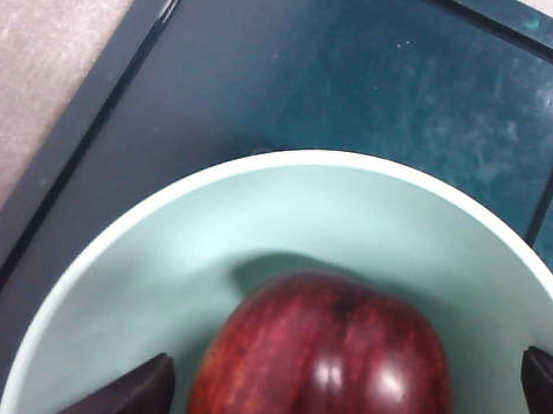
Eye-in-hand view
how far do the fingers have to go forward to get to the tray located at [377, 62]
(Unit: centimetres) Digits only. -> 9.1
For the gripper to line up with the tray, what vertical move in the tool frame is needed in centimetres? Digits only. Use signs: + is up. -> +6.3
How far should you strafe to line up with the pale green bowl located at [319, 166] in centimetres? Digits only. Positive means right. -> -0.8
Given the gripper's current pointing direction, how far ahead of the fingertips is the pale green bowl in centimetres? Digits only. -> 1.5
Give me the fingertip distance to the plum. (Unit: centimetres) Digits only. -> 1.8
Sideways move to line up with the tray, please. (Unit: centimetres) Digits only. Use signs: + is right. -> +0.8
